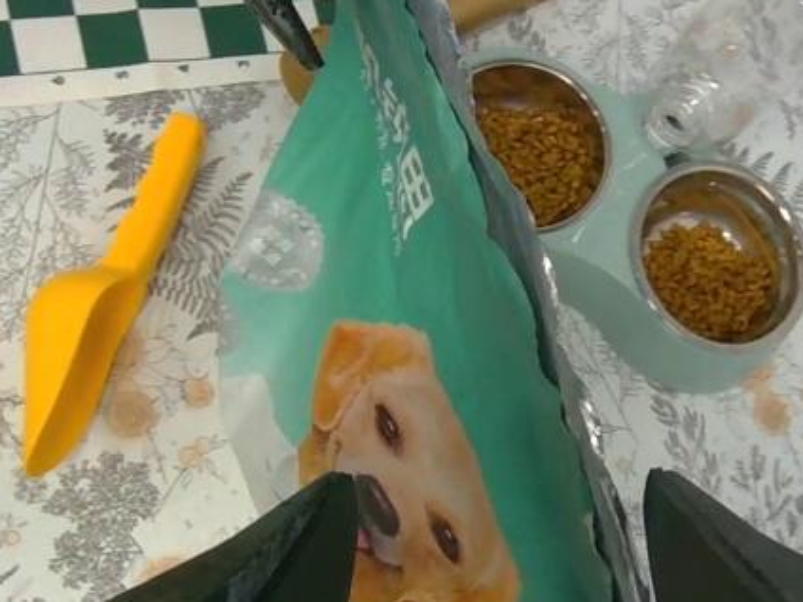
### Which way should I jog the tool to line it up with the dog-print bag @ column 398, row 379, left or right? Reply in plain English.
Left, I think.

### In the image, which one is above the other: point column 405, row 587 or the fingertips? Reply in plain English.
The fingertips appear above point column 405, row 587 in the image.

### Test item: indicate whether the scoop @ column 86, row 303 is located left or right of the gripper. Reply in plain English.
Looks like left.

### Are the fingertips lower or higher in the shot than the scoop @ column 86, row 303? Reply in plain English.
The fingertips are lower in the shot.

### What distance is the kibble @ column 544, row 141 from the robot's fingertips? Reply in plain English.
Estimated at 43.4 cm.

